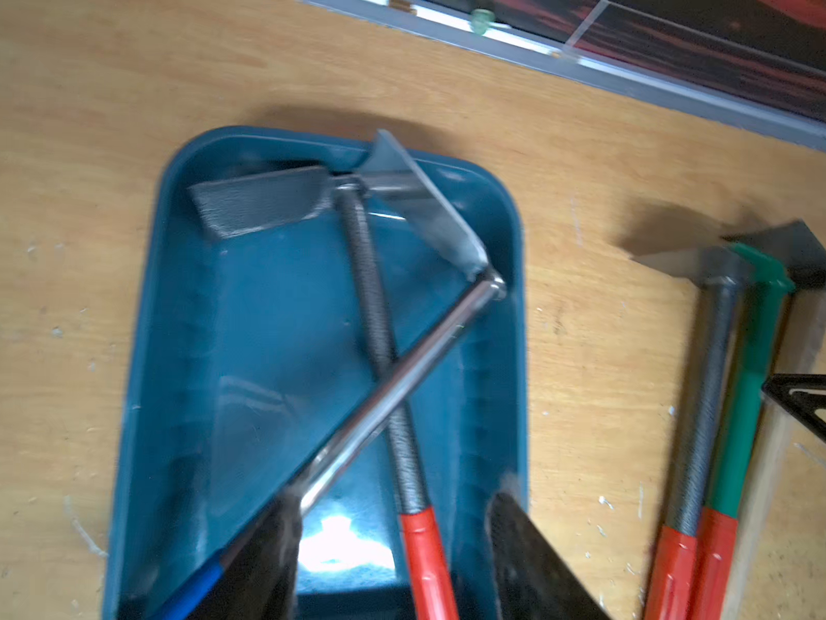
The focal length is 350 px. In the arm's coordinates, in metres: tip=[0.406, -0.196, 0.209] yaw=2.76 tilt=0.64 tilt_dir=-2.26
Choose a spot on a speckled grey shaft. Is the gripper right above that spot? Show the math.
Speckled grey shaft: pixel (698, 412)
Where the gripper would land: (340, 426)
Offset right in the image ≈ 0.338 m
Offset up in the image ≈ -0.007 m (measured parallel to the ground, though from here the point appears above the landing spot)
Image right, in the arm's axes = (cos(yaw), sin(yaw)) = (cos(2.76), sin(2.76)) = (-0.928, 0.372)
Image up, in the arm's axes = (-sin(yaw), cos(yaw)) = (-0.372, -0.928)
Move = offset right × image right + offset up × image up = 0.338 × (-0.928, 0.372) + (-0.007) × (-0.372, -0.928) = (-0.311, 0.132) m
Goal = tip + move = (0.406, -0.196) + (-0.311, 0.132) = (0.095, -0.064) m
Distance to move = √((-0.311)² + 0.132²) = 0.338 m
Lined up (within 0.02 m)? 0.338 ≥ 0.02, so no
